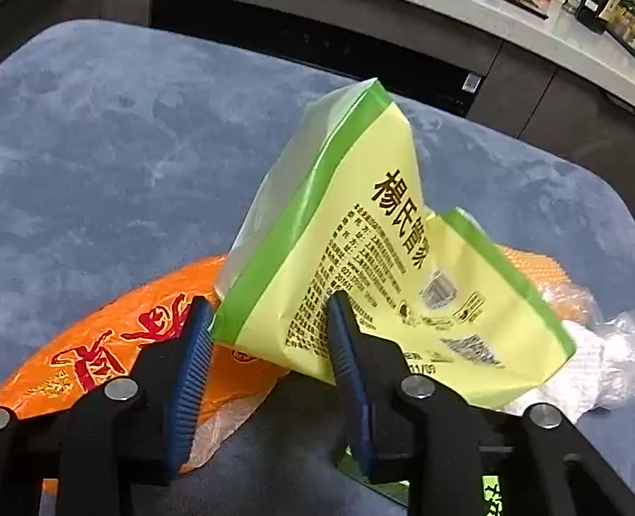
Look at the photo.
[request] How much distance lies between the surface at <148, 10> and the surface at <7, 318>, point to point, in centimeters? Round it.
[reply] 64 centimeters
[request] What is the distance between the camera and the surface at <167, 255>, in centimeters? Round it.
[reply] 23 centimeters
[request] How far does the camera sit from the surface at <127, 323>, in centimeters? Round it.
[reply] 18 centimeters
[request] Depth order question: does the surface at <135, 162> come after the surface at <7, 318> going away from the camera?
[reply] yes
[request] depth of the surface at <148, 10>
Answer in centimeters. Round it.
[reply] 61 centimeters
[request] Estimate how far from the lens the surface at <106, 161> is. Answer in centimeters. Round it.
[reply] 25 centimeters
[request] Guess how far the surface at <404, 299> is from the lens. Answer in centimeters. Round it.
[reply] 15 centimeters
